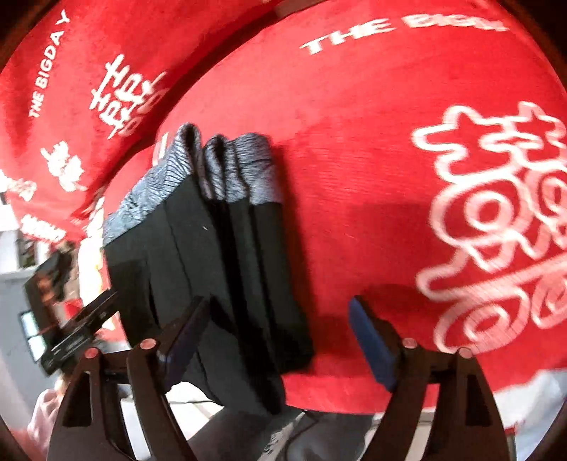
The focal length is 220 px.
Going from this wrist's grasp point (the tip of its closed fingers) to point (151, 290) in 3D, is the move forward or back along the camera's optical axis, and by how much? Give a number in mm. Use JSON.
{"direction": "forward", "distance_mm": 49}

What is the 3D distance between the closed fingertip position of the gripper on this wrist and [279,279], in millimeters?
14

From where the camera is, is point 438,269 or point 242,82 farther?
point 242,82

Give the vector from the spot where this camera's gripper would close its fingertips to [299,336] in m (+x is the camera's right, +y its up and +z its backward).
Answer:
(0.012, -0.026, -0.005)

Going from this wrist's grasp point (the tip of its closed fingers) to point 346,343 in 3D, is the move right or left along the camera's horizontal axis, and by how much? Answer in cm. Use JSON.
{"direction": "right", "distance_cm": 4.7}

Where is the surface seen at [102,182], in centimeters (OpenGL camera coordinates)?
(-51.6, 17.5, -47.0)

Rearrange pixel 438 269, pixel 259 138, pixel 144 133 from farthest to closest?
1. pixel 144 133
2. pixel 259 138
3. pixel 438 269

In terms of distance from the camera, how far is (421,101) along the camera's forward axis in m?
0.102

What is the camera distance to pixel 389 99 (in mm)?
115

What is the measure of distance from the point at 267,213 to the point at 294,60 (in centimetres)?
16.6

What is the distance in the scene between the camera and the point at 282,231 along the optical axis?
0.437ft

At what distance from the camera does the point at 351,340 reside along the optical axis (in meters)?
0.137

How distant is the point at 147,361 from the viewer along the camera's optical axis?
6.0 cm

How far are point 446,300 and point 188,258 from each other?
6.51 inches

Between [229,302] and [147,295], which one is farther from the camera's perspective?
[147,295]

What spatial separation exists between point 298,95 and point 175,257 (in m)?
0.163

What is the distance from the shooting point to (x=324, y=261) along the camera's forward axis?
146 millimetres

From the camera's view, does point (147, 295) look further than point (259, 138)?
Yes

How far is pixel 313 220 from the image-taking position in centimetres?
14.9

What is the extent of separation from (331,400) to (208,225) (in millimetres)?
171

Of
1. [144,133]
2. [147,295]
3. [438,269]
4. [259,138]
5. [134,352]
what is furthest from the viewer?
[144,133]

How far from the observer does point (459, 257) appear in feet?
0.316

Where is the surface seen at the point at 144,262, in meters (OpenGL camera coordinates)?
(-0.126, -0.019, -0.177)

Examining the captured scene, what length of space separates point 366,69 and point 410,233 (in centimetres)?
13.1

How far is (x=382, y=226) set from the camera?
0.407 ft

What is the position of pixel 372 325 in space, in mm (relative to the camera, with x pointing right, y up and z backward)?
(40, -36, -83)

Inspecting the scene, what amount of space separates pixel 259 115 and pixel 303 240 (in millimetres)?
126
